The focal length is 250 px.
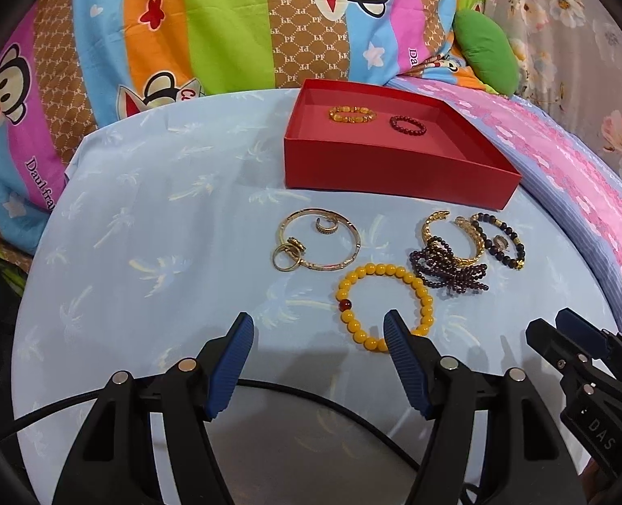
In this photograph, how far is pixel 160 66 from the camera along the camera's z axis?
0.920 feet

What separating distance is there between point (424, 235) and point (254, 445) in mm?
189

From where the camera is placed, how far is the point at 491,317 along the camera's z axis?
14.4 centimetres

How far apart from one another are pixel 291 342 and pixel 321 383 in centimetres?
3.0

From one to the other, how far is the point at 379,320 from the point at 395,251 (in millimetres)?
58

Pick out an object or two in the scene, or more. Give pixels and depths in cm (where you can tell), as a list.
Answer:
- dark red bead bracelet (407,125)
- red box (398,176): 19.8 cm
- black bead bracelet (516,249)
- yellow bead bracelet (426,296)
- amber bead bracelet (351,114)
- purple bead strand (449,267)

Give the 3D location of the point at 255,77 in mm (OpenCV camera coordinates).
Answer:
(-98, -303, 349)

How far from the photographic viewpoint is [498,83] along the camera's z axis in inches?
20.22

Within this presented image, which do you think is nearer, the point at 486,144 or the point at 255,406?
the point at 255,406

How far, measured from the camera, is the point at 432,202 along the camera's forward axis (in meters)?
0.216

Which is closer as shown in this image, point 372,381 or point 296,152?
point 372,381

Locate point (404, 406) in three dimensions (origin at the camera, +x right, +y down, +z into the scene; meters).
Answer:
(0.051, 0.086, 0.112)

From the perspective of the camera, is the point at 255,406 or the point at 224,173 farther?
the point at 224,173

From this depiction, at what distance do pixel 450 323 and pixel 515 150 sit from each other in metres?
0.322

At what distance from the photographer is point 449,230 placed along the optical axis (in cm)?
19.6

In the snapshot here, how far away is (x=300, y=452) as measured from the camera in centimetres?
9.7

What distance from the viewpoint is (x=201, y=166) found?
24.5cm

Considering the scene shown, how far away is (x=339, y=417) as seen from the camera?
110 millimetres
